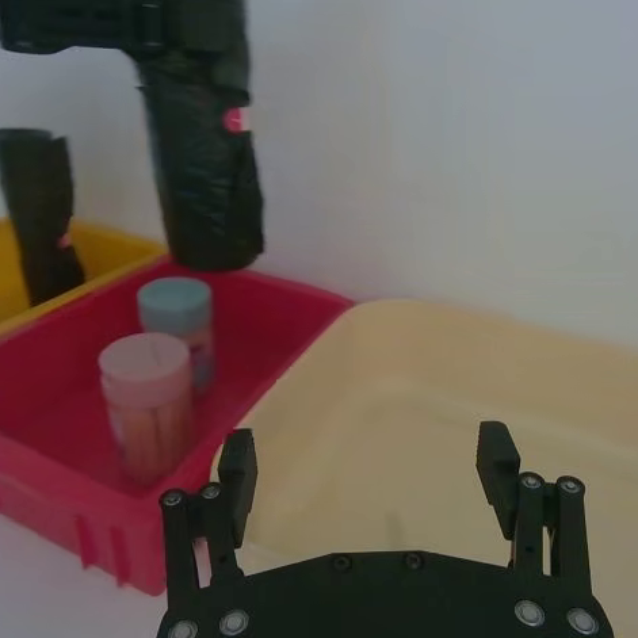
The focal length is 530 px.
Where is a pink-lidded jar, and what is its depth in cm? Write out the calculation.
Pixel: (144, 366)
Edges: (109, 412), (191, 402)
Size in pixels = √((191 - 109)² + (412 - 402)²) = 83 px
Real size ≈ 4.6 cm
Depth = focal length × real size / size in pixels = 530 × 4.6 / 83 = 29.4 cm
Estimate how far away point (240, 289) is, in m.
0.432
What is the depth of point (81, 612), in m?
0.263
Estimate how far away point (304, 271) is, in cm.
44.6
